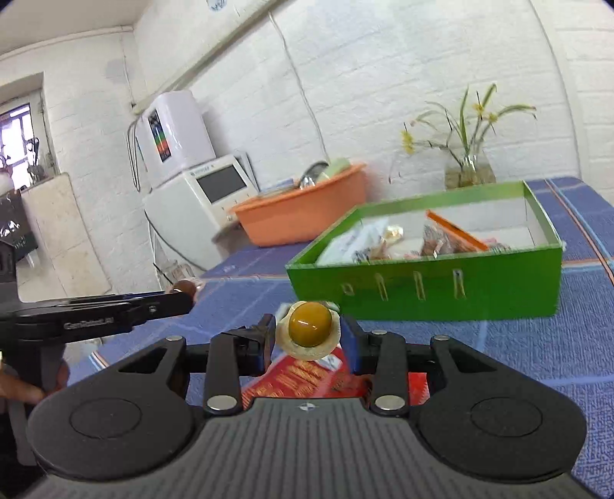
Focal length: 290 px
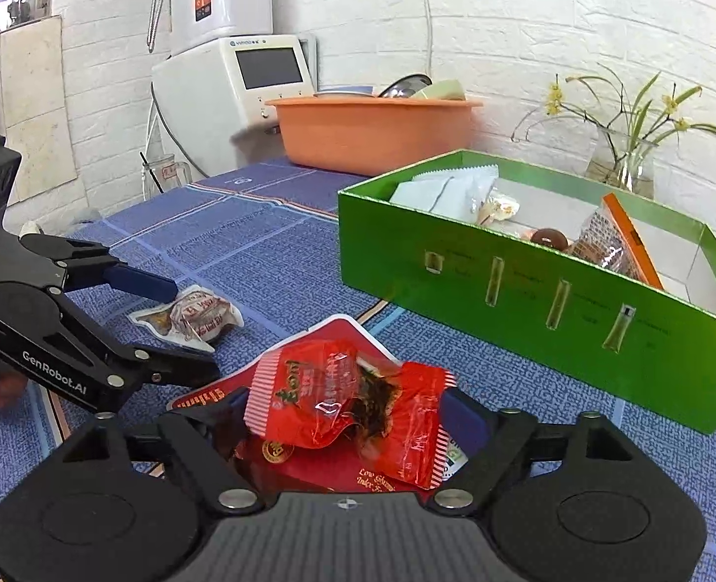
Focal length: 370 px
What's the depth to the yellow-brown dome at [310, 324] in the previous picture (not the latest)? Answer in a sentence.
Looking through the camera, the yellow-brown dome at [310, 324] in the previous picture (not the latest) is about 4.9 inches away.
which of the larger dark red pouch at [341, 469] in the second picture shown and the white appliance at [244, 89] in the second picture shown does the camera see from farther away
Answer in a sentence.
Looking at the larger dark red pouch at [341, 469] in the second picture shown and the white appliance at [244, 89] in the second picture shown, the one further back is the white appliance.
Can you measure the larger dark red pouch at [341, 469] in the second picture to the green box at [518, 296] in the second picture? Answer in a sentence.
From the larger dark red pouch at [341, 469] in the second picture to the green box at [518, 296] in the second picture it is 5.1 inches.
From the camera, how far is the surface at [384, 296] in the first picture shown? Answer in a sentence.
The camera depth at the surface at [384, 296] in the first picture shown is 10.5 inches.
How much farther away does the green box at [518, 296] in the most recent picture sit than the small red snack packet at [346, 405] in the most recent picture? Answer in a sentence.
The extra depth of the green box at [518, 296] in the most recent picture over the small red snack packet at [346, 405] in the most recent picture is 2.4 inches.
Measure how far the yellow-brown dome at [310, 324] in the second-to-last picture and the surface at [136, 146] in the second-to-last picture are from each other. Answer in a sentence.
The Euclidean distance from the yellow-brown dome at [310, 324] in the second-to-last picture to the surface at [136, 146] in the second-to-last picture measures 44.8 inches.
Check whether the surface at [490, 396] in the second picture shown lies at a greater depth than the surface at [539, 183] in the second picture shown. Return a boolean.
false
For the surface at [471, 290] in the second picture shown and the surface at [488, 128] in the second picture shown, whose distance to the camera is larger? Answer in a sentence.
Checking the surface at [471, 290] in the second picture shown against the surface at [488, 128] in the second picture shown, the farther from the camera turns out to be the surface at [488, 128] in the second picture shown.
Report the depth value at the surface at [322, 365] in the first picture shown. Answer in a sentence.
Measured from the camera, the surface at [322, 365] in the first picture shown is 9.4 inches away.
